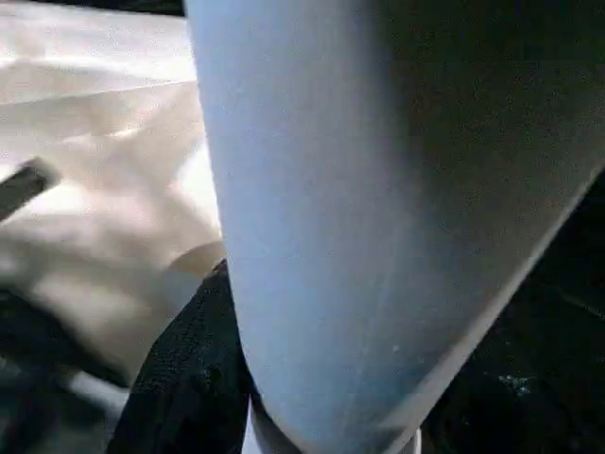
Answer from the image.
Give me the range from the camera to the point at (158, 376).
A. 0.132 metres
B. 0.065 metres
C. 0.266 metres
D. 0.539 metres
B
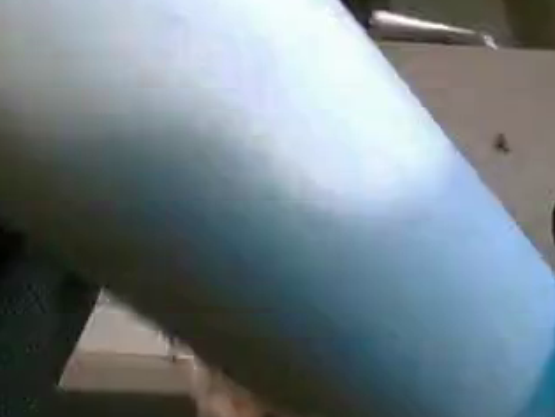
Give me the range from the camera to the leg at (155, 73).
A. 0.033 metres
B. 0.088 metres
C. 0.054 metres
C
